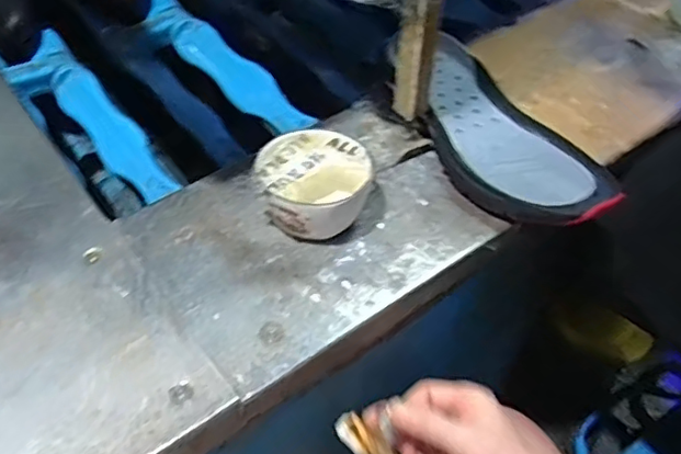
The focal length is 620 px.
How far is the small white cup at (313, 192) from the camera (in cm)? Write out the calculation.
Endpoints: (253, 178), (374, 178)
Actual size ≈ 11.3 cm
Apparent size = 374 - 253 = 121 px
Distance from the camera = focal length · actual size / apparent size = 620 · 11.3 / 121 = 57.9 cm
